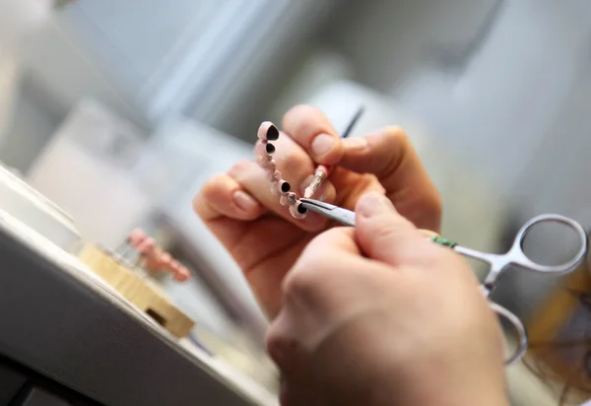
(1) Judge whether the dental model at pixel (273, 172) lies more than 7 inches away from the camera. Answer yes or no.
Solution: yes
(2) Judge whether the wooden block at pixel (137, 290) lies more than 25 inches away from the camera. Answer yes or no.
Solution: no
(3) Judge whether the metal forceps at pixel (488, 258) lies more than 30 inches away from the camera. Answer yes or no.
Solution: no
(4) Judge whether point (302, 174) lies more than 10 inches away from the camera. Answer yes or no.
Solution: yes
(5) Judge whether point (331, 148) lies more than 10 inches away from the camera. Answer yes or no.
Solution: yes
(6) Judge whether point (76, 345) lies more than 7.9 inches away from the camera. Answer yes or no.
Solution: yes
